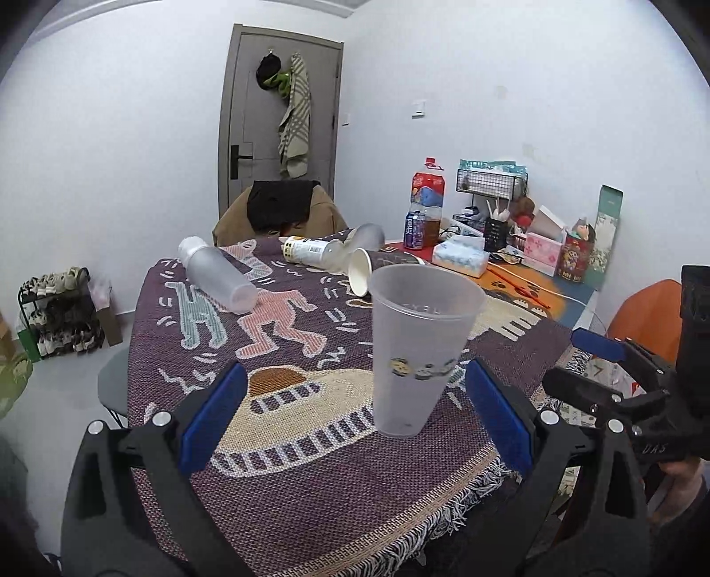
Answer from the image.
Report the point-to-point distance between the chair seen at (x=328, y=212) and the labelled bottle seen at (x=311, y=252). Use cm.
Estimated: 56.6 cm.
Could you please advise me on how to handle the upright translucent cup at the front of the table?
Please grip it gently around its sides, as thin plastic can easily be squashed.
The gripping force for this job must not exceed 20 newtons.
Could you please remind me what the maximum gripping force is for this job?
20 newtons
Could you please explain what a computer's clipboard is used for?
It temporarily holds copied or cut content so that you can paste it elsewhere.
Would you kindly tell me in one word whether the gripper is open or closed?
Open
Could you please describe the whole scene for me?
A table covered with a dark patterned, fringed cloth holds an upright translucent cup, with bottles and cups lying on their sides behind it. Next to it is a cluttered surface with a large red-labelled bottle and various boxes. In the background there are a grey door with items hanging on it, white walls and a shoe rack.
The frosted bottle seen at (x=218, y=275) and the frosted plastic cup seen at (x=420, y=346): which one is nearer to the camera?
The frosted plastic cup is nearer the lens.
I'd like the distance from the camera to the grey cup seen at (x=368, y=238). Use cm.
It's 67.6 cm away.
